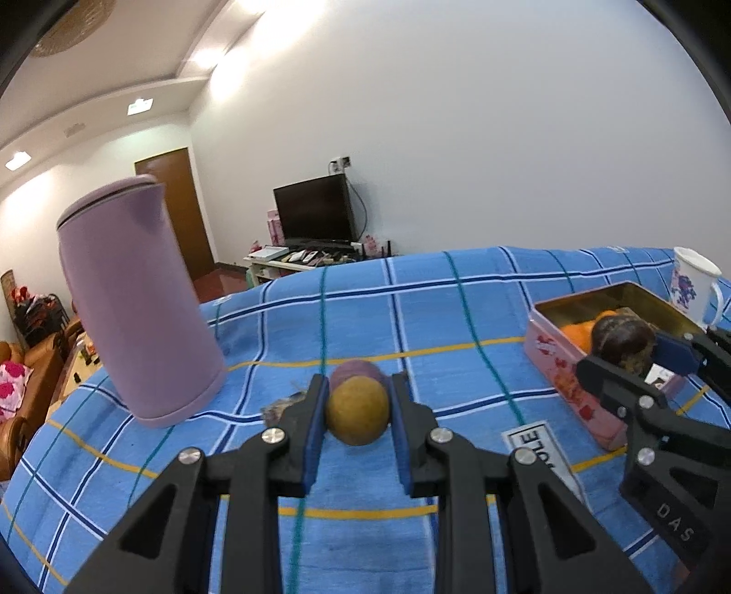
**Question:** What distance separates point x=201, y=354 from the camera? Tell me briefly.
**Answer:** Estimated at 24.5 centimetres.

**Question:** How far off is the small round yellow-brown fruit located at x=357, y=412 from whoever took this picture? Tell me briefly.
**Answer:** 9.7 centimetres from the camera.

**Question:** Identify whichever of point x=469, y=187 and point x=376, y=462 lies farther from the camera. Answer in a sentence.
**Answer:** Point x=469, y=187 is the farther one.

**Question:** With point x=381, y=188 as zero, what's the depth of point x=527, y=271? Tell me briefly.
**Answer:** About -125.6 centimetres.

